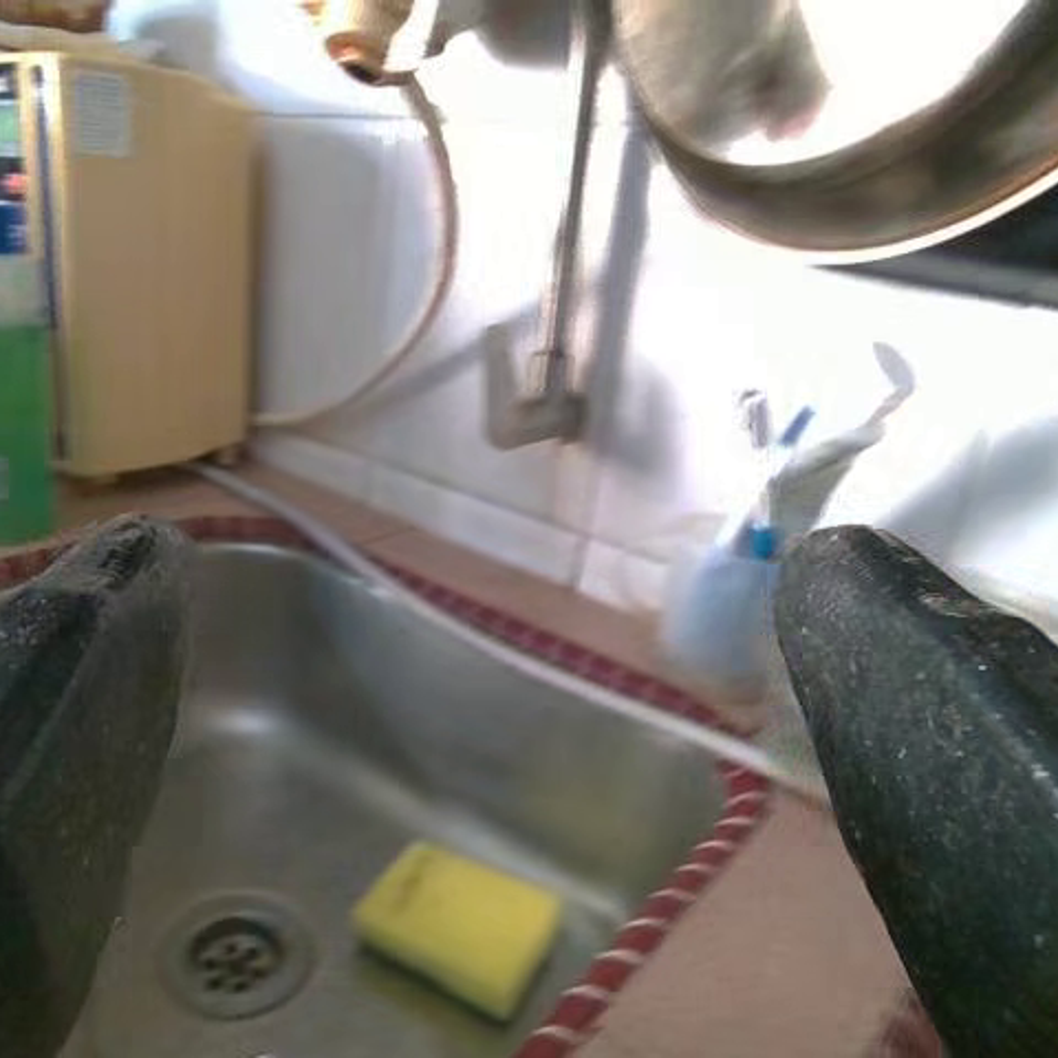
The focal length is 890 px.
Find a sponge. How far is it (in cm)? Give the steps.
Pixel: (459, 920)
Opposite edges: (379, 877), (543, 967)
Apparent span = √((543 - 379)² + (967 - 877)²) = 187 px
Physical span ≈ 10.0 cm
Distance from the camera = focal length · physical span / apparent span = 890 · 10.0 / 187 = 47.6 cm
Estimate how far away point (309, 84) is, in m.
0.64
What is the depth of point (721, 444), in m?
0.49
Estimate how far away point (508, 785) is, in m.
0.51
